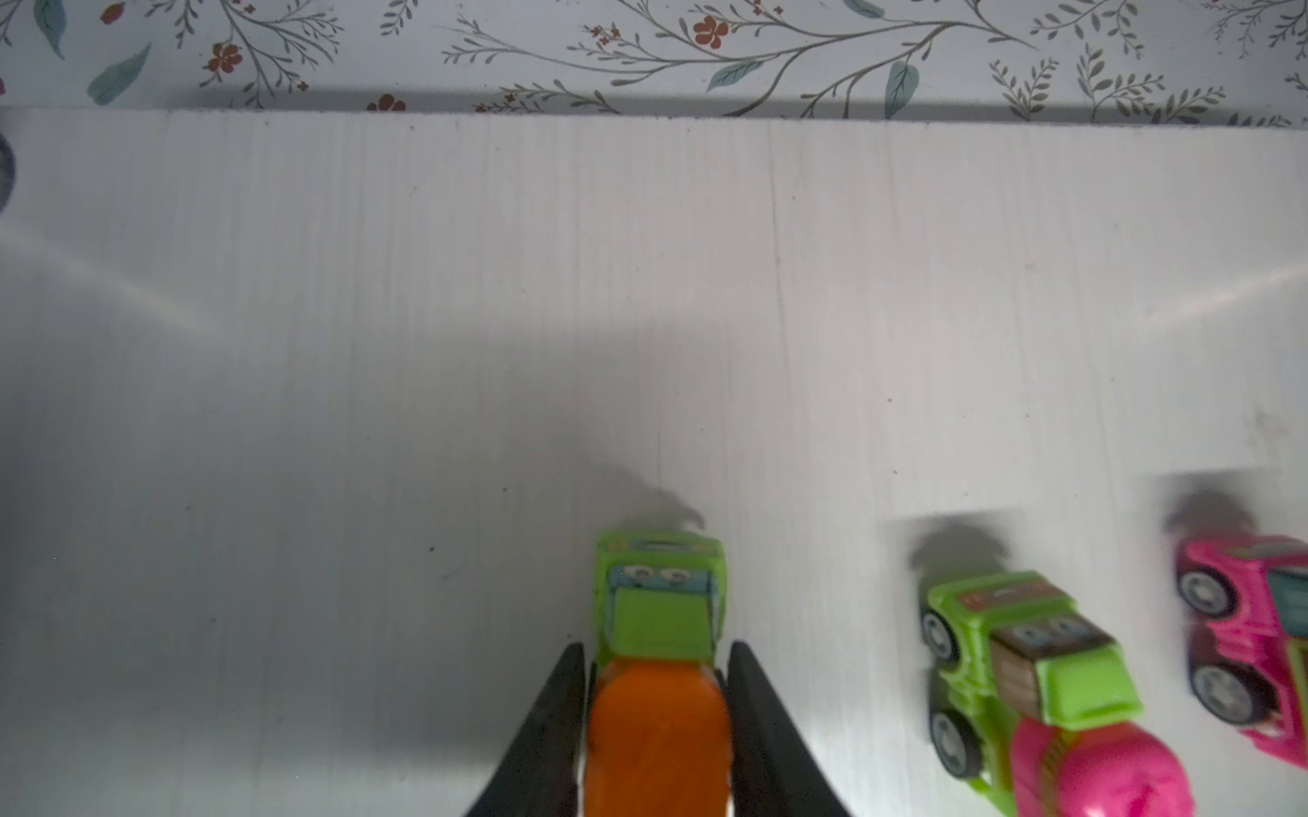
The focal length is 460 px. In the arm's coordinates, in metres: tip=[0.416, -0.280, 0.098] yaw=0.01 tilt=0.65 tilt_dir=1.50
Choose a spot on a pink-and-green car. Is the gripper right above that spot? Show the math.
Pink-and-green car: pixel (1033, 730)
Spot straight below the gripper: (651, 674)
Offset right in the picture ≈ 0.076 m
Offset up in the picture ≈ -0.010 m
Picture right, in the arm's axes = (cos(yaw), sin(yaw)) = (cos(0.01), sin(0.01)) = (1.000, 0.010)
Picture up, in the arm's axes = (-sin(yaw), cos(yaw)) = (-0.010, 1.000)
Move = offset right * picture right + offset up * picture up = 0.076 * (1.000, 0.010) + (-0.010) * (-0.010, 1.000) = (0.076, -0.009) m
Target = tip + move = (0.416, -0.280) + (0.076, -0.009) = (0.492, -0.289) m
Length of the move = sqrt(0.076^2 + (-0.009)^2) = 0.077 m
Lined up (within 0.02 m)? 0.077 >= 0.02, so no
